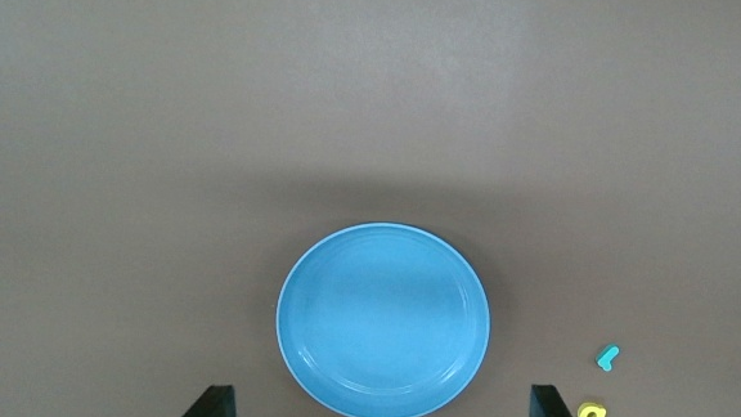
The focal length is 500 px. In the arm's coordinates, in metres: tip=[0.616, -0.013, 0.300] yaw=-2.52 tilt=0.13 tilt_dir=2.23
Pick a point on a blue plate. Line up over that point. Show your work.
Blue plate: at (384, 308)
Where the gripper would land: (402, 202)
Offset right in the image ≈ -0.021 m
Offset up in the image ≈ -0.103 m
Image right, in the arm's axes = (cos(yaw), sin(yaw)) = (cos(-2.52), sin(-2.52)) = (-0.813, -0.582)
Image up, in the arm's axes = (-sin(yaw), cos(yaw)) = (0.582, -0.813)
Move = offset right * image right + offset up * image up = -0.021 * (-0.813, -0.582) + (-0.103) * (0.582, -0.813) = (-0.043, 0.096) m
Goal = tip + move = (0.616, -0.013) + (-0.043, 0.096) = (0.573, 0.083) m
Length of the move = sqrt((-0.043)^2 + 0.096^2) = 0.105 m
Lined up already (within 0.02 m)? 0.105 >= 0.02, so no
